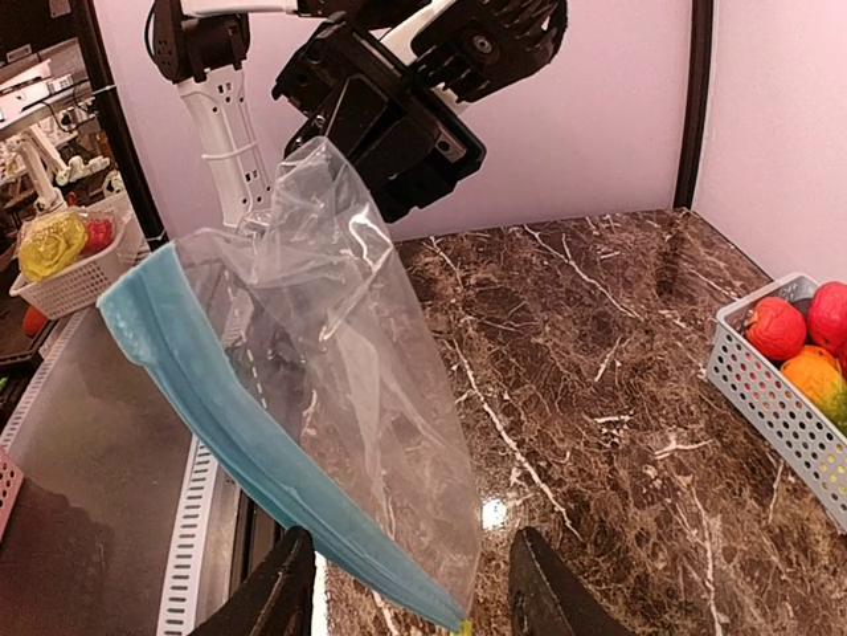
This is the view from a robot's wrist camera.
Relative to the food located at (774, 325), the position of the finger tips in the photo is lower.
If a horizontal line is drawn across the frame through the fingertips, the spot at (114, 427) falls above it.
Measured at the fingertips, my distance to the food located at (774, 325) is 45.0 centimetres.
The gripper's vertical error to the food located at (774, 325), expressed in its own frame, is 7.1 centimetres down.
